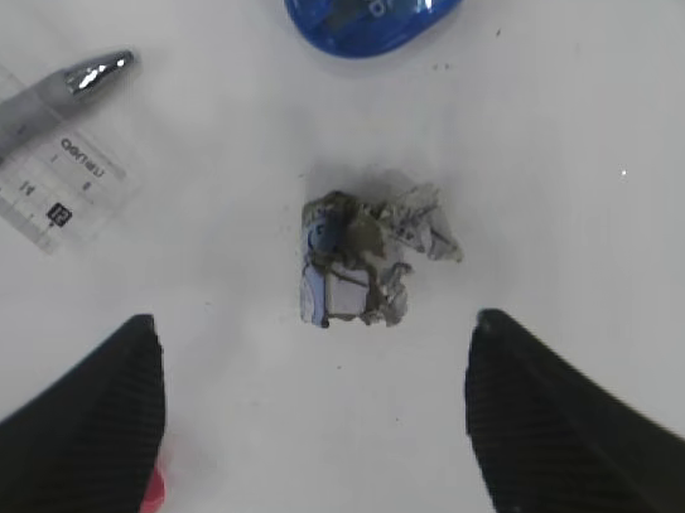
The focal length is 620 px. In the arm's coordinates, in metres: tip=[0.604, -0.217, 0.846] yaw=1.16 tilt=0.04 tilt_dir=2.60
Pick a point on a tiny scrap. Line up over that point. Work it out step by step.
Tiny scrap: at (356, 240)
Where the gripper would land: (308, 254)
Offset right in the image ≈ 0.012 m
Offset up in the image ≈ 0.002 m
Image right, in the arm's axes = (cos(yaw), sin(yaw)) = (cos(1.16), sin(1.16)) = (0.399, 0.917)
Image up, in the arm's axes = (-sin(yaw), cos(yaw)) = (-0.917, 0.399)
Move = offset right × image right + offset up × image up = 0.012 × (0.399, 0.917) + 0.002 × (-0.917, 0.399) = (0.003, 0.012) m
New position = tip + move = (0.604, -0.217) + (0.003, 0.012) = (0.607, -0.205) m
Distance to move = √(0.003² + 0.012²) = 0.012 m
Lined up to begin with (within 0.02 m)? 0.012 < 0.02, so yes
